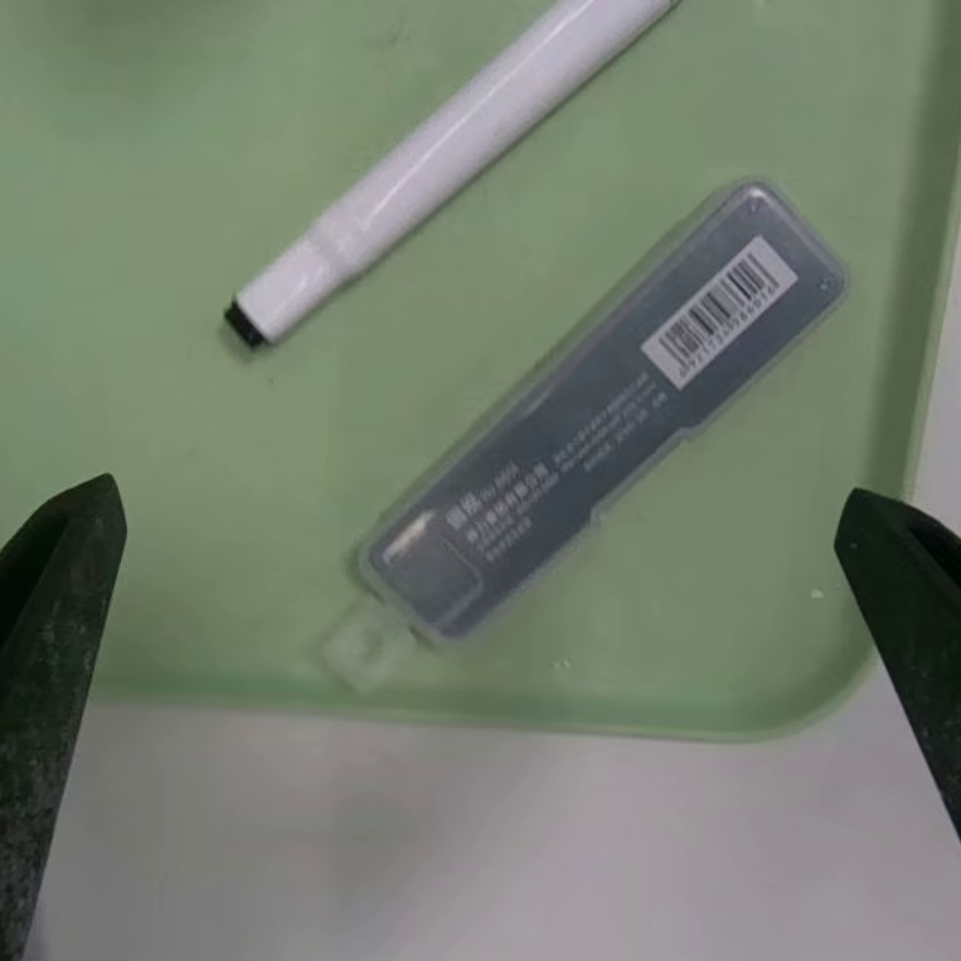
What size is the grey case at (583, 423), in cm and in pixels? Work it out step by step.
True size ≈ 12.7 cm
Opposite edges: (386, 603), (805, 221)
Apparent size = √((805 − 386)² + (603 − 221)²) = 567 px
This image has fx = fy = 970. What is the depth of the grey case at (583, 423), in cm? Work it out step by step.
Distance = focal length × true size / apparent size = 970 × 12.7 / 567 = 21.7 cm
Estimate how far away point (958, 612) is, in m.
0.096
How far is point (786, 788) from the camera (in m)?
0.255
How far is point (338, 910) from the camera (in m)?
0.280
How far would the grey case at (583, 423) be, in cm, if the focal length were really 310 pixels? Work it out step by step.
Distance = focal length × true size / apparent size = 310 × 12.7 / 567 = 6.9 cm
